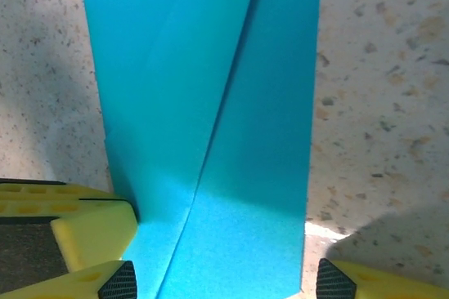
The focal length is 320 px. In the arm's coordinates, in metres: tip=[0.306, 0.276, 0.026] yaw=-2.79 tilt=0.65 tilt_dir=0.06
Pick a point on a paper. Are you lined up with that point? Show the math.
Paper: at (230, 162)
Spot straight below the gripper: (258, 248)
Gap right in the image ≈ -0.011 m
Gap up in the image ≈ 0.028 m
Image right, in the arm's axes = (cos(yaw), sin(yaw)) = (cos(-2.79), sin(-2.79)) = (-0.939, -0.344)
Image up, in the arm's axes = (-sin(yaw), cos(yaw)) = (0.344, -0.939)
Move = gap right · image right + gap up · image up = -0.011 · (-0.939, -0.344) + 0.028 · (0.344, -0.939) = (0.020, -0.023) m
Goal = tip + move = (0.306, 0.276) + (0.020, -0.023) = (0.326, 0.253) m
Length of the move = √(0.020² + (-0.023)²) = 0.030 m
Lined up (within 0.02 m)? 0.030 ≥ 0.02, so no
